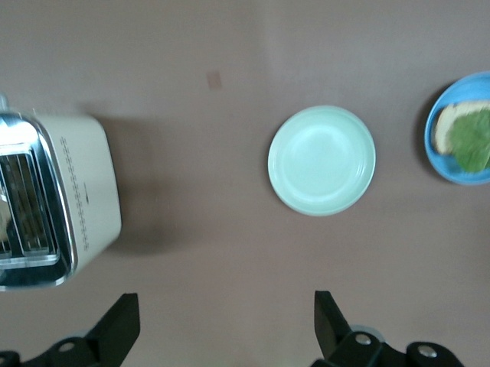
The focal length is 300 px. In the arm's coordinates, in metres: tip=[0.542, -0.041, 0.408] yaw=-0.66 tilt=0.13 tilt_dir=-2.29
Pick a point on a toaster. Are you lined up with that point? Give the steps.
Toaster: pixel (60, 213)
Spot straight below the gripper: (243, 171)
Error right in the image ≈ -0.248 m
Error up in the image ≈ -0.023 m
Image right, in the arm's axes = (cos(yaw), sin(yaw)) = (cos(-0.66), sin(-0.66)) = (0.790, -0.613)
Image up, in the arm's axes = (-sin(yaw), cos(yaw)) = (0.613, 0.790)
Move = error right × image right + error up × image up = -0.248 × (0.790, -0.613) + (-0.023) × (0.613, 0.790) = (-0.210, 0.134) m
New position = tip + move = (0.542, -0.041) + (-0.210, 0.134) = (0.332, 0.093) m
Length of the move = √((-0.210)² + 0.134²) = 0.249 m
Lined up (within 0.02 m)? 0.249 ≥ 0.02, so no
